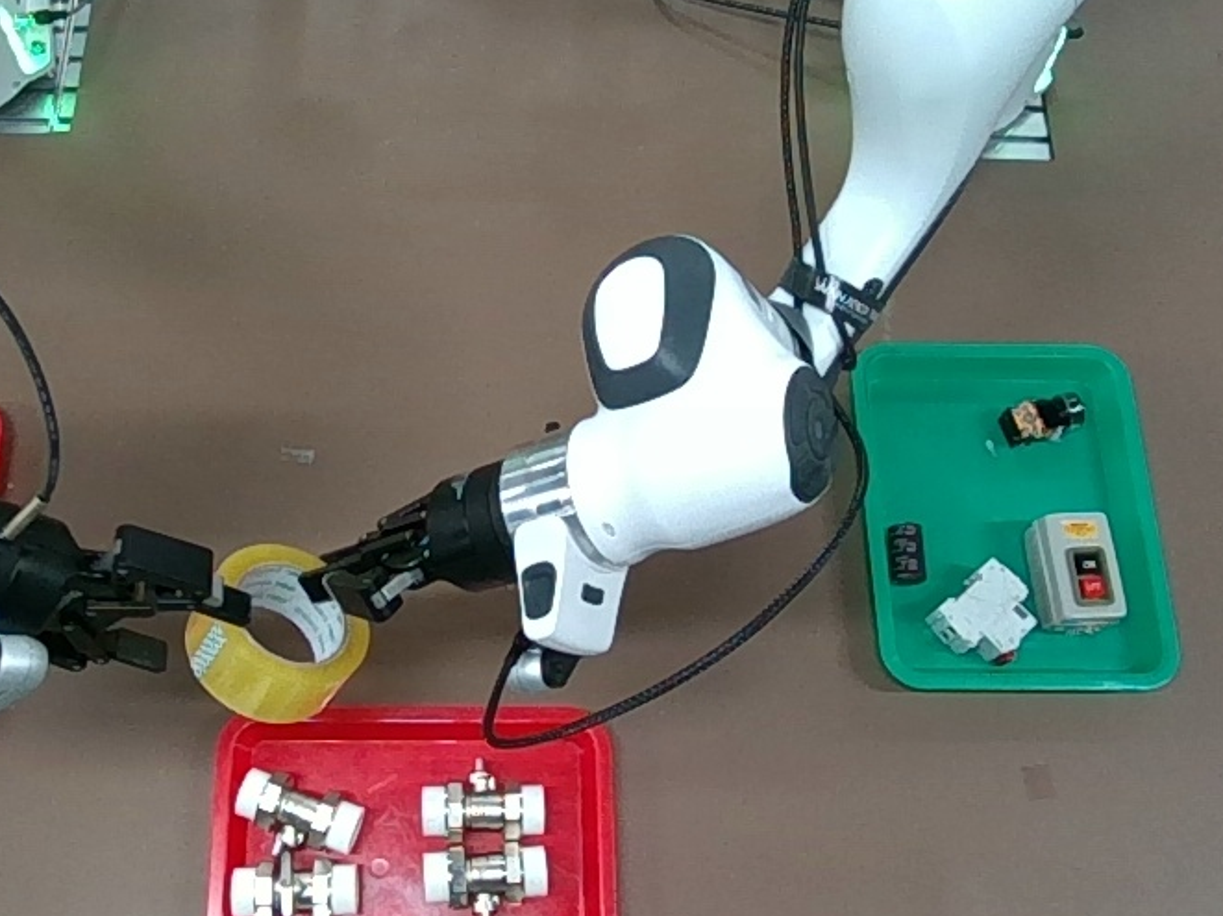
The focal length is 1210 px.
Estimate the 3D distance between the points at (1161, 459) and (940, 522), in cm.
22.3
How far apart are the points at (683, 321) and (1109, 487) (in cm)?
69.8
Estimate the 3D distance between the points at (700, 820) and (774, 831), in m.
0.064
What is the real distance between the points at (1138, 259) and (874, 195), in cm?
66.6
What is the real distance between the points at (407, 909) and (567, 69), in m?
0.863
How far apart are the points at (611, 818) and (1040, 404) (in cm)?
56.1
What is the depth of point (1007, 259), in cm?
121.3
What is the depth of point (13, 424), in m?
1.159
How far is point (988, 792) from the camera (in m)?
1.042
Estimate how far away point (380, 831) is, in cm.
103.1
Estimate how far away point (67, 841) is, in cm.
103.1
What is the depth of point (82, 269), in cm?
121.4
